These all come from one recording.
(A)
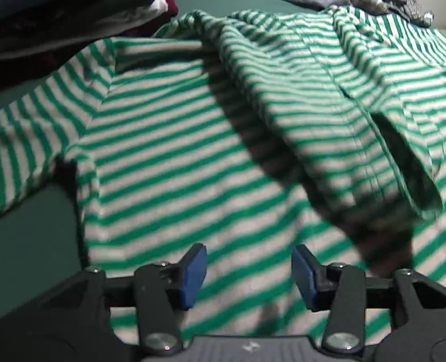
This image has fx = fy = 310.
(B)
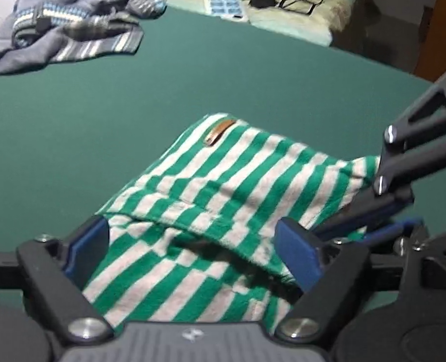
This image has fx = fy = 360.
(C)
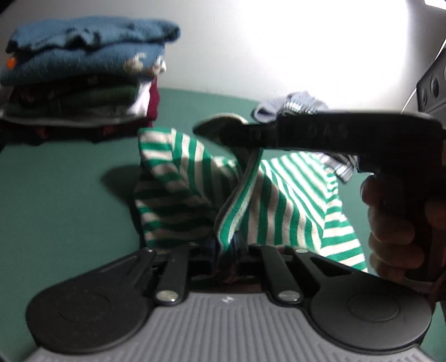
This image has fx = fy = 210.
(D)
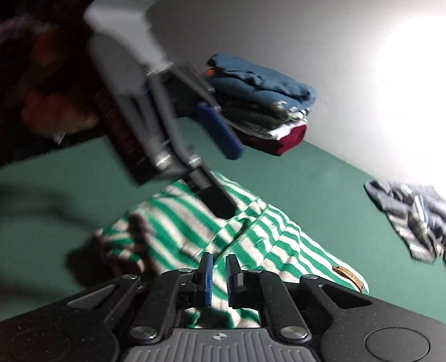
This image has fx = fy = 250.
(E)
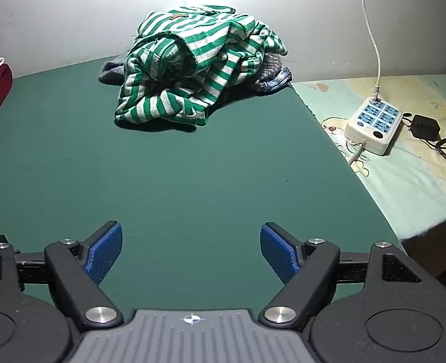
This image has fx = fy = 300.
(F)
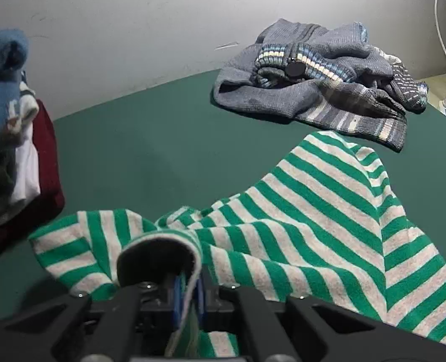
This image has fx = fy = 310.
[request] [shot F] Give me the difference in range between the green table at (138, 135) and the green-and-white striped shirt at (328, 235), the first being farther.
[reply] 14.0 cm
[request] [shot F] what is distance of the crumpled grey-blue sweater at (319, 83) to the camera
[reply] 36.7 cm
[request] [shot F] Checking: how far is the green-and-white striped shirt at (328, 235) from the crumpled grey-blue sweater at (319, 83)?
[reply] 22.9 cm
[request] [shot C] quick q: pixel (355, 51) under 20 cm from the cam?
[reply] No
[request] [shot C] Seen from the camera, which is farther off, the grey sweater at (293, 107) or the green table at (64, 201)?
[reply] The grey sweater
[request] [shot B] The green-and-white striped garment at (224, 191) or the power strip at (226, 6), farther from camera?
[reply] The power strip
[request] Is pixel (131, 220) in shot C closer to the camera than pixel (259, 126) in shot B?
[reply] Yes
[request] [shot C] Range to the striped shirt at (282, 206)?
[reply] 19.2 cm
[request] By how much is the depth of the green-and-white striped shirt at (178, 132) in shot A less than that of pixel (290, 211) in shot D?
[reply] 13.8 cm
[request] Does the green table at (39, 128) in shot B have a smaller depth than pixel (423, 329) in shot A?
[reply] No
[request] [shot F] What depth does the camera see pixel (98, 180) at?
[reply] 29.5 cm
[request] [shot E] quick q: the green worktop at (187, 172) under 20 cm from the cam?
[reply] No
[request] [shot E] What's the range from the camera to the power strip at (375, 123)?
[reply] 57.2 cm
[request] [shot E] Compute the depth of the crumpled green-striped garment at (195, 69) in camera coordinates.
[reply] 38.8 cm
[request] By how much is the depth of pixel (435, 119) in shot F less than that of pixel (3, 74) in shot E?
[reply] 10.1 cm
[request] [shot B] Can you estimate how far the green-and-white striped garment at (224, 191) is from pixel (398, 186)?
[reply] 12.1 cm
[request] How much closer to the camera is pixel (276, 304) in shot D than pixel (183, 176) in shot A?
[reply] 16.2 cm
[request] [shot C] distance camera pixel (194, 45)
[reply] 36.8 cm
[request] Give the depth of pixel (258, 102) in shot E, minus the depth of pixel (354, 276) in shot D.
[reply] 21.4 cm
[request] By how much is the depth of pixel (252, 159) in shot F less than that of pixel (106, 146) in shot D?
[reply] 14.3 cm
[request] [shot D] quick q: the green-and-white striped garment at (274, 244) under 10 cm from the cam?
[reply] No
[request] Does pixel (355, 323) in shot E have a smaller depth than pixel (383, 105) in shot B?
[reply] Yes
